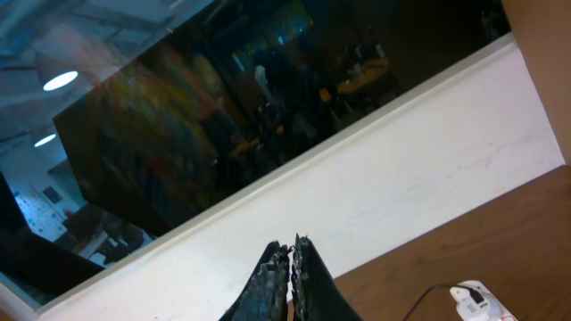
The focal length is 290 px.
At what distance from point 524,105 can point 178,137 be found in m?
0.90

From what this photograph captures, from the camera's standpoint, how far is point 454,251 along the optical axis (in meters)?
0.72

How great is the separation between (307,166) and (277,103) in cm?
19.2

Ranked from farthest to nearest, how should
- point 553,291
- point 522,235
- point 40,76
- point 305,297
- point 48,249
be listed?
point 48,249, point 40,76, point 522,235, point 553,291, point 305,297

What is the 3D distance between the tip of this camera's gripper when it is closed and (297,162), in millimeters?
663

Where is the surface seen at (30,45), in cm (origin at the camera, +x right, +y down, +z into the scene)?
(-64.6, -29.0, 73.5)

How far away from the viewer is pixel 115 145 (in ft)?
2.69

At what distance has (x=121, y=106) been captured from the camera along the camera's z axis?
31.12 inches

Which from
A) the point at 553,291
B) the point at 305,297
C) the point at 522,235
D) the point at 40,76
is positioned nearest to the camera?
the point at 305,297

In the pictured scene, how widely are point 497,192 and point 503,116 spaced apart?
21.3cm

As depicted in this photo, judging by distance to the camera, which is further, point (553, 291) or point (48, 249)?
point (48, 249)

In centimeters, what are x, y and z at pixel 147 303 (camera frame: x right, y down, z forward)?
(-42.5, 45.5, 90.3)

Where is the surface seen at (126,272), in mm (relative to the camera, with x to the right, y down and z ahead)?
(-470, 341, 861)

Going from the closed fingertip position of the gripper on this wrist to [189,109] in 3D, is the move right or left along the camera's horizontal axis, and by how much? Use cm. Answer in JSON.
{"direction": "left", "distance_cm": 25.7}

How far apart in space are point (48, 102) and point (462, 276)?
1140 millimetres

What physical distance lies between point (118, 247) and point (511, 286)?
1.04 m

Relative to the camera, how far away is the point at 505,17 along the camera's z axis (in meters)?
0.68

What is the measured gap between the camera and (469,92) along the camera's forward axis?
2.270ft

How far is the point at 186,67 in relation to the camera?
0.76 m

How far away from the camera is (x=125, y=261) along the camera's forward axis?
877mm

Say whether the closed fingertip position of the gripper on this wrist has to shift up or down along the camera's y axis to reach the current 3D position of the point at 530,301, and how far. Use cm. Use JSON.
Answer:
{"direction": "down", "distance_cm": 23.9}

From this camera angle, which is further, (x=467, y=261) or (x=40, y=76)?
(x=40, y=76)

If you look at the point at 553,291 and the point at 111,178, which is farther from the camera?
the point at 111,178

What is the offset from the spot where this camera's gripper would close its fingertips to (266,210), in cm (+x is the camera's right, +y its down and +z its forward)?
(-4.5, 10.7, 69.9)

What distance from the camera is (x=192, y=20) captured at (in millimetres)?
729

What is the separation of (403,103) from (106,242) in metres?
0.96

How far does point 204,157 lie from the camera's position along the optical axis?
832mm
